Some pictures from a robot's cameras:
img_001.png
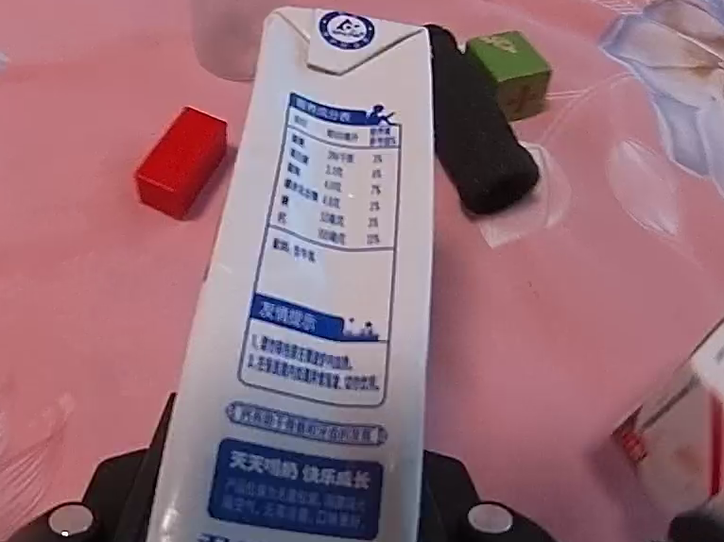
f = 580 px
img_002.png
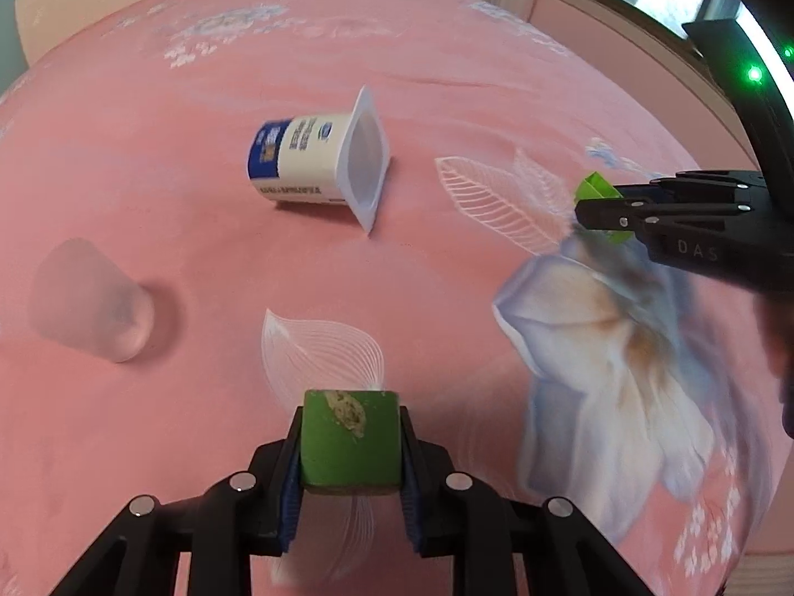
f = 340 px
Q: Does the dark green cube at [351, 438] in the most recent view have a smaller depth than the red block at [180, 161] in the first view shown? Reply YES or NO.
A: YES
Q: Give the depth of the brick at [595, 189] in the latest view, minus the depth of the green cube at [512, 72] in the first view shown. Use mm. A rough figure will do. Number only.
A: -71
